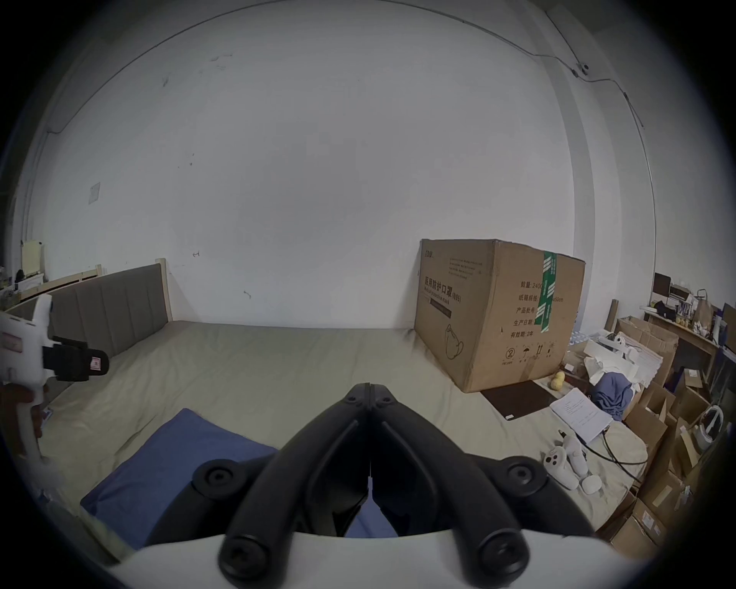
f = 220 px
Tell me the distance from the viewpoint to point 334,233. I need it in centimeters.
105.7
Tell me the distance from the viewpoint to point 511,180. I need it in centimeters.
108.0
Tell me the distance from the viewpoint to point 452,323. I need it in centimeters.
76.8
Tell me the distance from the viewpoint to point 200,396. I need it in centimeters.
48.1
Tell me the distance from the viewpoint to point 462,400. I need it in centimeters.
58.6
